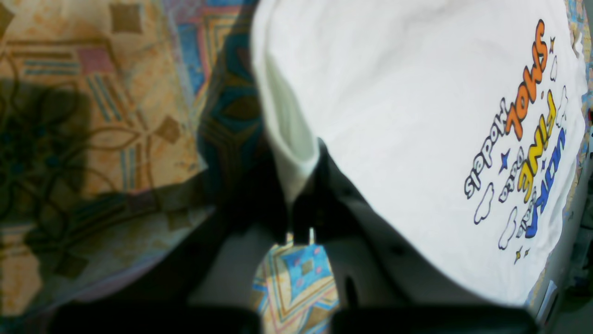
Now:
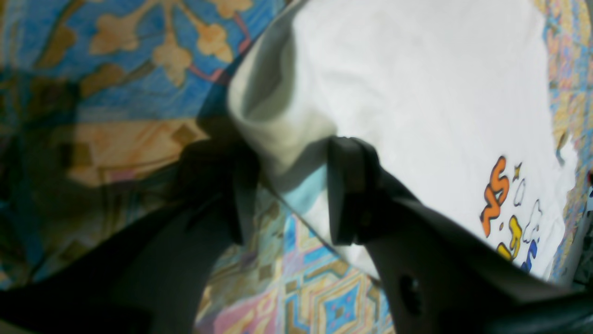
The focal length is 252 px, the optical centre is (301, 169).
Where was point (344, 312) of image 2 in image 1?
[313, 267]
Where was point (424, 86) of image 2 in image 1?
out of view
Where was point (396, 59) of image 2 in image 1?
out of view
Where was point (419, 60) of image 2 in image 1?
out of view
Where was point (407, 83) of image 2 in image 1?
out of view
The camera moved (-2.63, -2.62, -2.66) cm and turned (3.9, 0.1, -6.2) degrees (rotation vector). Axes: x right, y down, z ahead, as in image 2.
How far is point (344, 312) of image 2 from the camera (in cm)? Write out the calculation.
Match in image 1: (313, 267)
Lens distortion: small
With the camera's turn undone = (313, 267) rotated by (-3.9, -0.1, 6.2) degrees = (301, 288)
Parallax in x = 301 − 344 = -43 px
Pixels from centre = 301 − 301 = 0 px
Depth = (focal length × move right − pixels from centre × move ahead) / parallax = (252 × (-2.63) − 0 × (-2.66)) / (-43) = (-662.76 − 0) / (-43) = -662.76 / (-43) = 15.4 cm
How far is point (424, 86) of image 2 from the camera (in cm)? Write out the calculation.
Match in image 1: out of view, so can't triangulate
Estimated depth ≈ 15.4 cm
